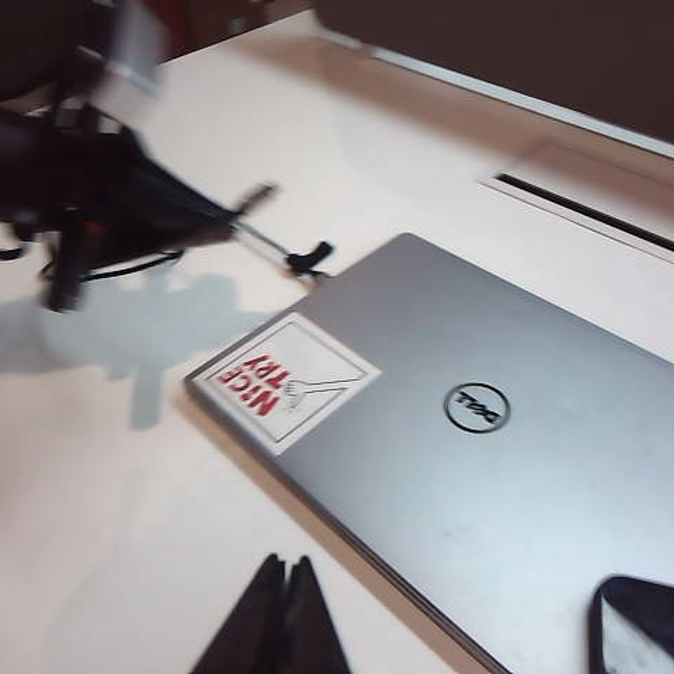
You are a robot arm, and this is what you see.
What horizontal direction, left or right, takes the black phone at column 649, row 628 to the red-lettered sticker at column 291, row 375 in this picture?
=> left
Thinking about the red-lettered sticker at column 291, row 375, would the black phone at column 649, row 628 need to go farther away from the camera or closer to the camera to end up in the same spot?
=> farther
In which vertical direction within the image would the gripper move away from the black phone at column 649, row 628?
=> up
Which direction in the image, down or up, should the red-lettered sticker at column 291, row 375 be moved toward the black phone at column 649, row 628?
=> down
